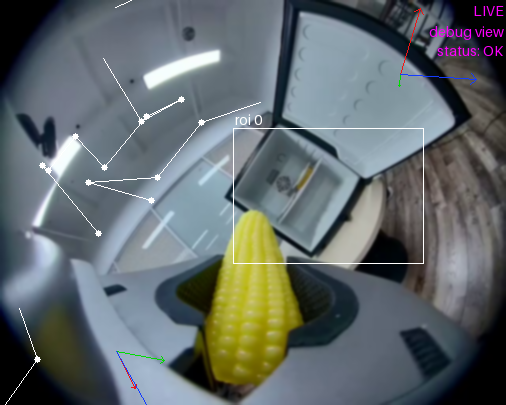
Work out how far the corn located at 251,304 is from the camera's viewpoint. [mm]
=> 55
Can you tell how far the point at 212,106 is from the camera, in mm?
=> 2265
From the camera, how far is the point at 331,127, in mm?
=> 305
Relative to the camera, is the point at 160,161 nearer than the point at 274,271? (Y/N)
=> N.
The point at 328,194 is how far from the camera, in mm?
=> 587
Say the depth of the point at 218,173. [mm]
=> 1734
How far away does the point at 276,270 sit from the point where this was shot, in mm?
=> 80
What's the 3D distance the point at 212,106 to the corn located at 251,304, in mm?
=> 3279
